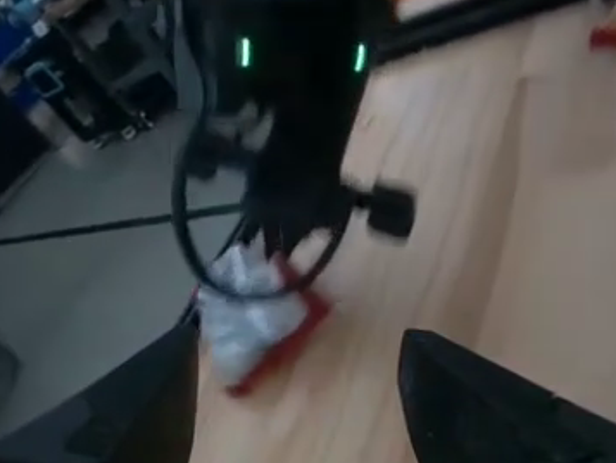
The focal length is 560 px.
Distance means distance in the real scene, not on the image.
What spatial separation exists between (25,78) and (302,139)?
169.72 inches

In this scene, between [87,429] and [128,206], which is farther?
[128,206]

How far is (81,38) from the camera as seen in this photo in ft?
12.057

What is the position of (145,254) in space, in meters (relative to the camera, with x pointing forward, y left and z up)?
(2.577, 0.767, -0.110)

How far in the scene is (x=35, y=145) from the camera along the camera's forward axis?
440.8cm

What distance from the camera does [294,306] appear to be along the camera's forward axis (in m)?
0.469

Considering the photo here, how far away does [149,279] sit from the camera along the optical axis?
2405mm

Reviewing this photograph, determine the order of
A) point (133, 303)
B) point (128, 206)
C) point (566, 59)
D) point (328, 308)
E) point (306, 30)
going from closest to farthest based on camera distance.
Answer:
1. point (306, 30)
2. point (328, 308)
3. point (566, 59)
4. point (133, 303)
5. point (128, 206)

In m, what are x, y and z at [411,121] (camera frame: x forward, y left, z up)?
(0.633, -0.112, 0.120)

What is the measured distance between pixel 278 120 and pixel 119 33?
369.8 cm

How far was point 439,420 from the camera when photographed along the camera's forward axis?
0.089 metres

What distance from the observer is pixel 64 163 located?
4.372m

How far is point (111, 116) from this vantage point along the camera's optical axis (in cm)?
400.5

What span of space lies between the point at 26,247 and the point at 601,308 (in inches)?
144.69

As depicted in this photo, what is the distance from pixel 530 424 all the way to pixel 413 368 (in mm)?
31

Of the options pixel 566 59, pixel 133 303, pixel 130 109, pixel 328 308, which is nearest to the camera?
pixel 328 308

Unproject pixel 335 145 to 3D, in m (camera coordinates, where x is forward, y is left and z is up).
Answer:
(0.386, -0.018, 0.057)

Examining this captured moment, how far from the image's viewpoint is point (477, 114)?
0.581 meters

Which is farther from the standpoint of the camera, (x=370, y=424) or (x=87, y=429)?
(x=370, y=424)

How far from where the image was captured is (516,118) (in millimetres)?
544

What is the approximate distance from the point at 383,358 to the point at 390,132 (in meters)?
0.304

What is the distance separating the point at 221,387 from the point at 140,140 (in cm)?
363.1

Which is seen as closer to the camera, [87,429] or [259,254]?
[87,429]
